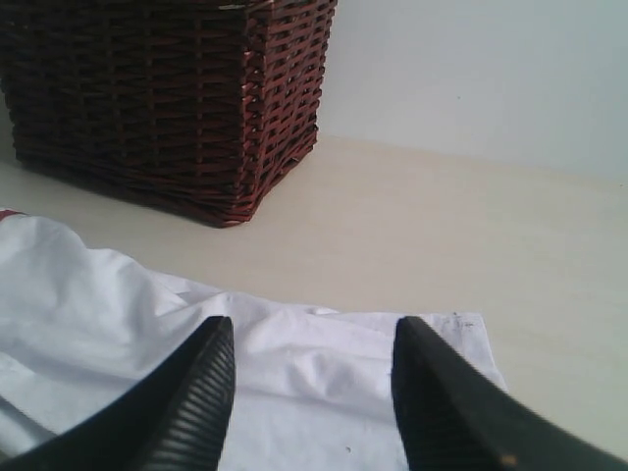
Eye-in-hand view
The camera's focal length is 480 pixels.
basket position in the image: (167,97)
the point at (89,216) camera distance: 0.454m.
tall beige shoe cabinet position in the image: No tall beige shoe cabinet in this image.
